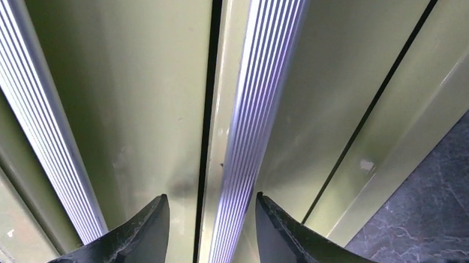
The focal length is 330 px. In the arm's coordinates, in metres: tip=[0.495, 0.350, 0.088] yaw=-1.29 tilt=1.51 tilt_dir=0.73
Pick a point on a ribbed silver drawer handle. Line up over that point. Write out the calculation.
Ribbed silver drawer handle: pixel (248, 135)
Going straight down, the gripper lands at: (211, 202)
Error right in the image ~ 0.050 m
Error up in the image ~ 0.016 m
Image right, in the arm's axes = (cos(yaw), sin(yaw)) = (cos(-1.29), sin(-1.29)) = (0.277, -0.961)
Image up, in the arm's axes = (-sin(yaw), cos(yaw)) = (0.961, 0.277)
Move = error right * image right + error up * image up = 0.050 * (0.277, -0.961) + 0.016 * (0.961, 0.277) = (0.029, -0.044) m
Goal = tip + move = (0.495, 0.350) + (0.029, -0.044) = (0.524, 0.306) m
Length of the move = sqrt(0.029**2 + (-0.044)**2) = 0.053 m
Lined up before the move (within 0.02 m)? 0.053 >= 0.02, so no
